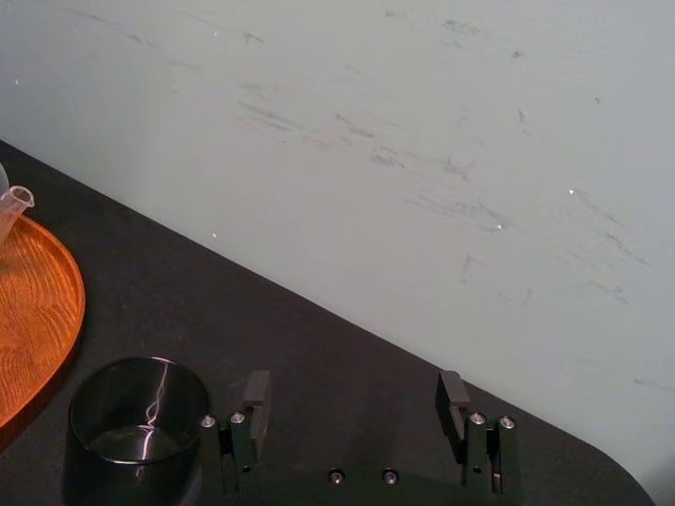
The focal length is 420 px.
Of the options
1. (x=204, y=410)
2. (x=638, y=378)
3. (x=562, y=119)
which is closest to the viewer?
(x=204, y=410)

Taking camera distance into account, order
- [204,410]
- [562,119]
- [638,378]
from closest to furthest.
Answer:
[204,410]
[562,119]
[638,378]

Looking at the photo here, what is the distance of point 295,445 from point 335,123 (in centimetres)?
27.8

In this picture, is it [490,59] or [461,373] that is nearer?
[490,59]

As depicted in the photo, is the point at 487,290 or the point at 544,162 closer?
the point at 544,162

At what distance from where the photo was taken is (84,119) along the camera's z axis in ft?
1.56

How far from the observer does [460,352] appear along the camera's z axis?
43.5cm

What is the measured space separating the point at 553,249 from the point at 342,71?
24.8 cm

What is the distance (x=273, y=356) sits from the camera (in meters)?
0.35

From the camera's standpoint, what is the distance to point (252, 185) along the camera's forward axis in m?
0.44

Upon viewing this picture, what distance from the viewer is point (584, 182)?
34.5 cm

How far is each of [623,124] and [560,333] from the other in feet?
0.63

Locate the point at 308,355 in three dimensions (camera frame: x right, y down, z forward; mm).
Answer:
(-28, 87, 373)

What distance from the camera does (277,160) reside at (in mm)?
421

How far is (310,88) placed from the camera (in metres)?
0.39

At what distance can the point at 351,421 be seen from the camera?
324 mm

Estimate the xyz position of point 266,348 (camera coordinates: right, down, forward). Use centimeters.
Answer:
(-6.4, 7.7, 36.1)

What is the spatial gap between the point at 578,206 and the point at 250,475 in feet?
1.11

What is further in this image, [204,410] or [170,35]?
[170,35]

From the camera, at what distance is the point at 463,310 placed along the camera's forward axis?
0.42 meters

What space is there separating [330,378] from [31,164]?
17.26 inches

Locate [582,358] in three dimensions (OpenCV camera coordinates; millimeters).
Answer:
(236, 97, 400)

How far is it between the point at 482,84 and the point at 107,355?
358 mm
